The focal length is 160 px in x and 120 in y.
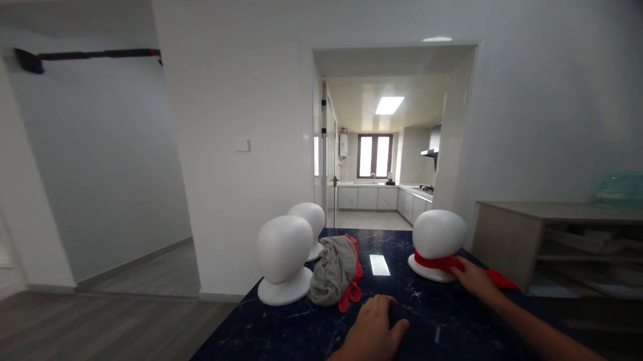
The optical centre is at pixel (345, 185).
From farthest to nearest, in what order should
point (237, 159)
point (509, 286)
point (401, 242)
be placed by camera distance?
1. point (237, 159)
2. point (401, 242)
3. point (509, 286)

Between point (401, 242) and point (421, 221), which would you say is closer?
point (421, 221)

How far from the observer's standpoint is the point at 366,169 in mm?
4333

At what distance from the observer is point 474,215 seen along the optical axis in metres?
0.989

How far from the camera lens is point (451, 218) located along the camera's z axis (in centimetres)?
55.3

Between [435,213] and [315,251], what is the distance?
20.48 inches

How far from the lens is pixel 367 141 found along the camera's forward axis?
409.3cm

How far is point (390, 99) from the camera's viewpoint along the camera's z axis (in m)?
1.936

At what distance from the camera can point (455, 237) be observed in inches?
21.06

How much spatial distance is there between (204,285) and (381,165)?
13.171 feet

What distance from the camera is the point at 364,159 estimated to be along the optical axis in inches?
167.56

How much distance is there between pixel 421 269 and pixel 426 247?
11.4 cm

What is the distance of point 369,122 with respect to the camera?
3.528 m

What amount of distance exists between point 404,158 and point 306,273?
370.6cm

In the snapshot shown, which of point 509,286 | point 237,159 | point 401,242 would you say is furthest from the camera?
point 237,159

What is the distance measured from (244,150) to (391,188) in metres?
3.427

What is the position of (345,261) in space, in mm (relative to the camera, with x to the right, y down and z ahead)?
(-1, 363, 565)

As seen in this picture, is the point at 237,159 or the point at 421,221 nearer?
the point at 421,221

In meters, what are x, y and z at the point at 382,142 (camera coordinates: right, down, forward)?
(0.957, -1.469, 4.103)

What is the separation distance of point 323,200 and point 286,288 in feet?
2.825

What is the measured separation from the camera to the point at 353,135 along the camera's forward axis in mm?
3875

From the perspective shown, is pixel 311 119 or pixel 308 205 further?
pixel 311 119

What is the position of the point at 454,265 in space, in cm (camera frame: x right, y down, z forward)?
(34.5, 33.6, 50.1)
